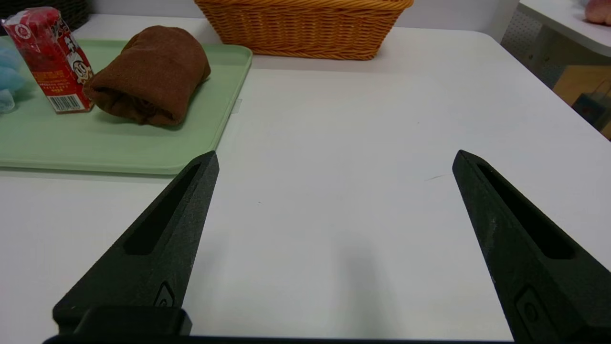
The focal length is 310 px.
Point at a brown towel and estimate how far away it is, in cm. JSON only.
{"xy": [141, 89], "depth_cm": 27.4}
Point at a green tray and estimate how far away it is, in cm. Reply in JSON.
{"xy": [89, 141], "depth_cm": 28.8}
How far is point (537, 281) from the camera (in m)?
0.071
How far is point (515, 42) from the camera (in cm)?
92.7
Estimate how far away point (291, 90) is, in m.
0.378
